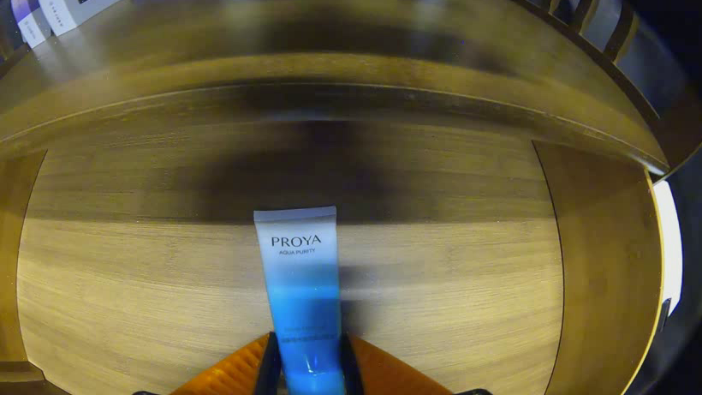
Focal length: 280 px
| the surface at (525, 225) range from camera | 184 millimeters. |
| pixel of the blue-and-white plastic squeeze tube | (301, 296) |
